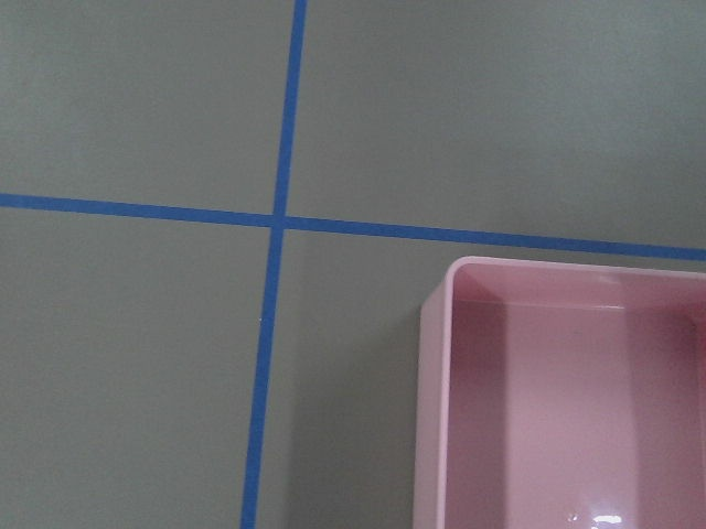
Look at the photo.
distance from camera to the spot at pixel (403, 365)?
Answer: About 38.1 centimetres.
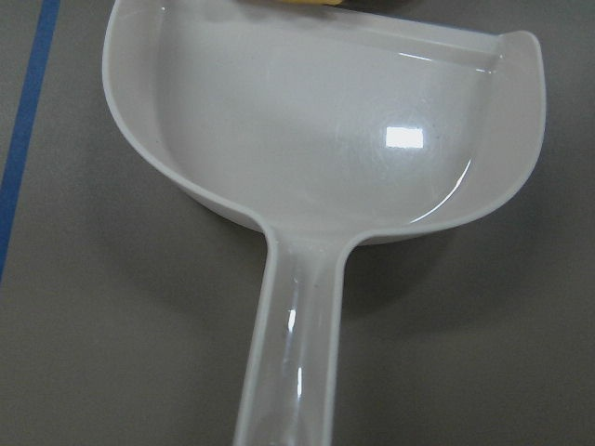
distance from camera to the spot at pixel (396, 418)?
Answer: About 21.9 centimetres.
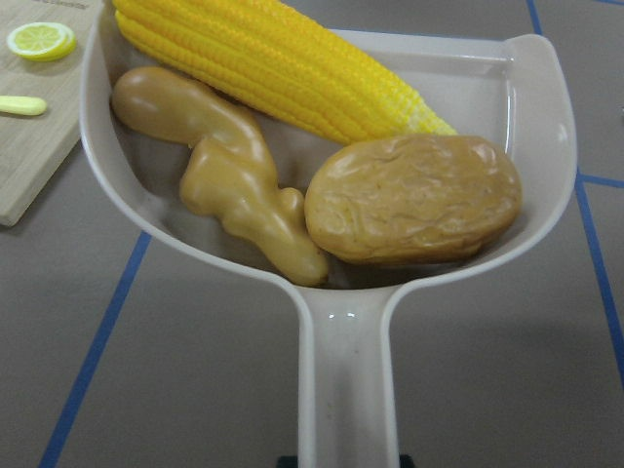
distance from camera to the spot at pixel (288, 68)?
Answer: About 19.1 centimetres.
